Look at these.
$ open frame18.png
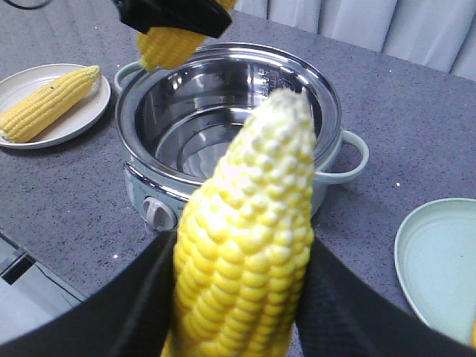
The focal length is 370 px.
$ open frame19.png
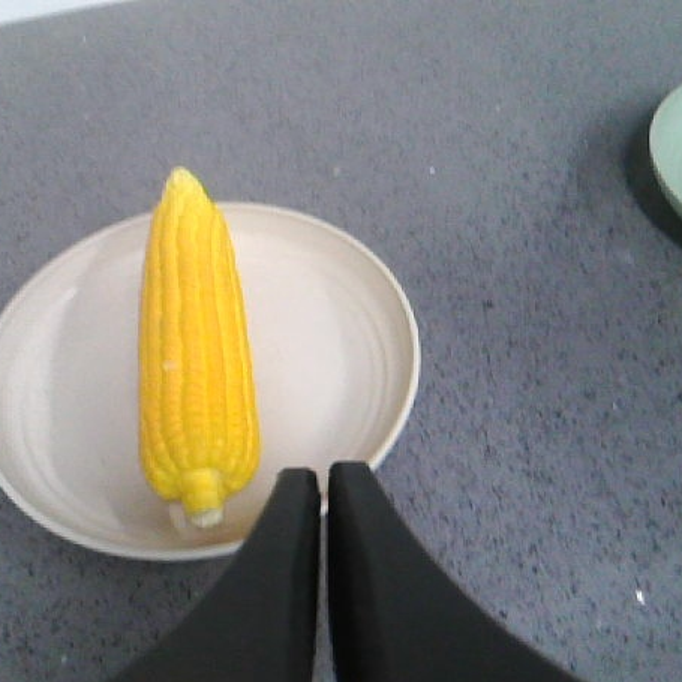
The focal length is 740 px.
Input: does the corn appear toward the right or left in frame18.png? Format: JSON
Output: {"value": "left"}
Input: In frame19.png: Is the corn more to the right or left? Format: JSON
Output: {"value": "left"}
